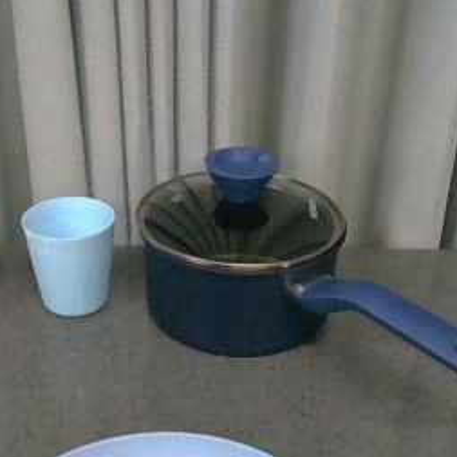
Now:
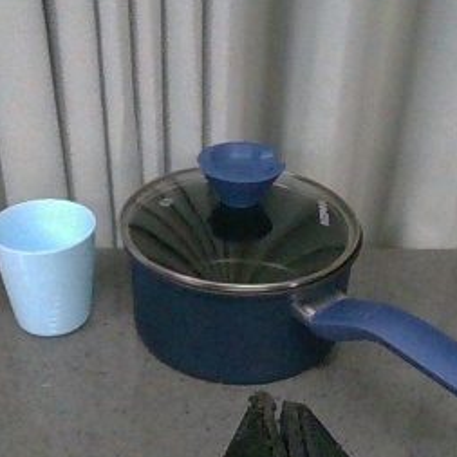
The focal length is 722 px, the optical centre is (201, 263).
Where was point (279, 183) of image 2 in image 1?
[274, 185]
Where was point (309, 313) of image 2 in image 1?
[299, 290]
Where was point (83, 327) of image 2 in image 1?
[102, 309]
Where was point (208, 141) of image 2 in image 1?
[213, 146]
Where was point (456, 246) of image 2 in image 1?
[435, 246]
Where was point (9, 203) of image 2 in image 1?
[37, 200]
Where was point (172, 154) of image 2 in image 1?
[181, 159]
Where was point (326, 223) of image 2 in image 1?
[314, 216]
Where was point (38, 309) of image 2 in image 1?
[64, 292]
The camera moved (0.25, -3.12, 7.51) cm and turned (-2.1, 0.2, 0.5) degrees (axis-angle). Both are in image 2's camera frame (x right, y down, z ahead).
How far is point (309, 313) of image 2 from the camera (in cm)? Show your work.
In image 1: (299, 290)
Lens distortion: small
Corrected for the turn = (299, 290) rotated by (2.1, -0.2, -0.5) degrees = (296, 263)
Shift in y = 263 - 313 = -50 px
Pixels from centre = 263 - 263 = 0 px
Depth = (focal length * move down - pixels from centre * move ahead) / shift = (722 * (-3.12) - 0 * 7.51) / (-50) = (-2252.64 - 0) / (-50) = -2252.64 / (-50) = 45.1 cm
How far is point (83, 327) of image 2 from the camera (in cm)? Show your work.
In image 1: (102, 309)
Lens distortion: small
Corrected for the turn = (102, 309) rotated by (2.1, -0.2, -0.5) degrees = (100, 283)
Shift in y = 283 - 327 = -44 px
Pixels from centre = 283 - 263 = 20 px
Depth = (focal length * move down - pixels from centre * move ahead) / shift = (722 * (-3.12) - 20 * 7.51) / (-44) = (-2252.64 - 150.2) / (-44) = -2402.84 / (-44) = 54.6 cm
